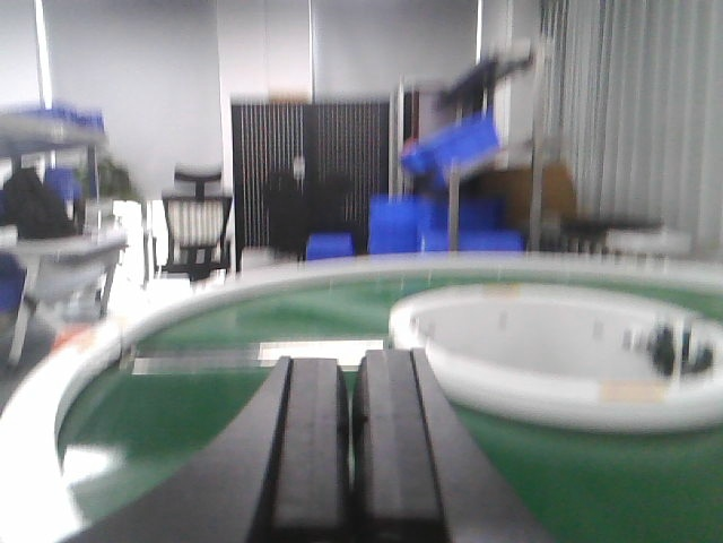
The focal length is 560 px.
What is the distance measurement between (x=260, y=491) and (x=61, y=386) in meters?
0.776

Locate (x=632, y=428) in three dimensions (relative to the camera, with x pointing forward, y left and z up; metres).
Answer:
(0.683, -0.341, -0.220)

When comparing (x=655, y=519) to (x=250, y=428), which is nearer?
(x=250, y=428)

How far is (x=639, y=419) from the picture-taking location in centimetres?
68.2

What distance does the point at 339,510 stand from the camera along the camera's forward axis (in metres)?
0.080

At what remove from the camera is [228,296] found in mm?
1416

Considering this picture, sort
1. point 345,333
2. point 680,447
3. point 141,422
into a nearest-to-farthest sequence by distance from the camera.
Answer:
1. point 680,447
2. point 141,422
3. point 345,333

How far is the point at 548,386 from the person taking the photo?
730 mm

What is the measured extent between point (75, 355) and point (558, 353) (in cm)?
95.9

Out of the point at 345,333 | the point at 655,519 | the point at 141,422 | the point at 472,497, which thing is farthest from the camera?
the point at 345,333

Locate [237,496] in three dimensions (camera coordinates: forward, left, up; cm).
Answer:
(7.7, 1.5, -3.4)

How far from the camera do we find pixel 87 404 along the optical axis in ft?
2.539

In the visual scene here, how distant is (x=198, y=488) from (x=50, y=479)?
0.527 metres

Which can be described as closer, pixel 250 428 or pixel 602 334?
pixel 250 428

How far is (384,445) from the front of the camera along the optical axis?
91mm

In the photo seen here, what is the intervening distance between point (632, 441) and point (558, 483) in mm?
148

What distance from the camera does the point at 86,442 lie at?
66.6 cm

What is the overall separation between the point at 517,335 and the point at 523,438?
24.30 inches

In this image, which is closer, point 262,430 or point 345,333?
point 262,430

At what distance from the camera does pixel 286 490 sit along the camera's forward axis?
8.5 centimetres

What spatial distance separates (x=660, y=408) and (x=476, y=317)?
1.919 ft

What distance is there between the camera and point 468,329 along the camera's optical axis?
4.100 feet

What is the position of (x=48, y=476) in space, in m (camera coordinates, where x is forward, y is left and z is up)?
(0.513, 0.276, -0.211)
